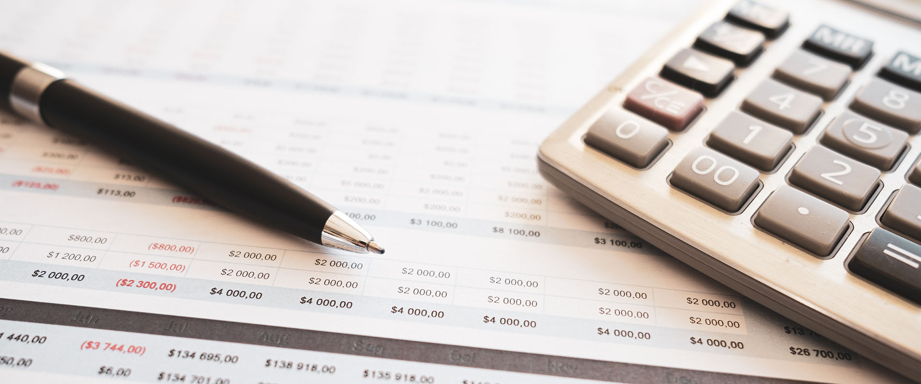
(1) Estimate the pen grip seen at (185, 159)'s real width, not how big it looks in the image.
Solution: 0.8 cm
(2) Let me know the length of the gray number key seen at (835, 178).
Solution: 1.3 cm
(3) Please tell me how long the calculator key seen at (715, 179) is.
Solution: 1.2 cm
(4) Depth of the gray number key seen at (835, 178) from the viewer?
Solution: 9.6 cm
